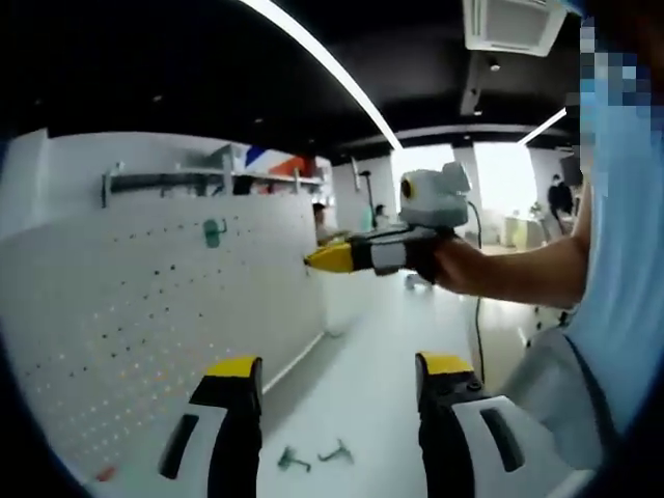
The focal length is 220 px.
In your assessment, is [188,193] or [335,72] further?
[188,193]

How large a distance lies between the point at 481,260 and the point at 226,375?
0.853 feet

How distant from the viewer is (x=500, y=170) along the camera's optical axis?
12.599 ft

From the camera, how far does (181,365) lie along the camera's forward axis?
223 millimetres

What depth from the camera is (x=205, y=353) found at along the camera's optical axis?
0.266 meters

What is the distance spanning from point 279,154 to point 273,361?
430.0 cm

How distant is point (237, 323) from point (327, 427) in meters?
0.228

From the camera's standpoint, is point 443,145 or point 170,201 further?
point 443,145

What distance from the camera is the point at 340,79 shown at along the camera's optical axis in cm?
186.1

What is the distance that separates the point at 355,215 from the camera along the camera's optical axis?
5.006 metres

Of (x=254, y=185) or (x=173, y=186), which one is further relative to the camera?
(x=254, y=185)

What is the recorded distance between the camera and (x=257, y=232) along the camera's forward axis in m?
0.384

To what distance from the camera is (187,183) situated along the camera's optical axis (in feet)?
7.436

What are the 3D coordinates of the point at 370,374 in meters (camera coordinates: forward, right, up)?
(0.395, 0.071, -0.242)

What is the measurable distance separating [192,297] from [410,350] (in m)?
0.446

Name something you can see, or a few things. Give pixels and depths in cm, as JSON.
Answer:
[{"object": "white table", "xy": [363, 394], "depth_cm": 33.8}]

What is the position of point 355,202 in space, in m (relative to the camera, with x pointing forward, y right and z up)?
(4.994, 0.453, 1.183)

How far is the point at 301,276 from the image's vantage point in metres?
0.504
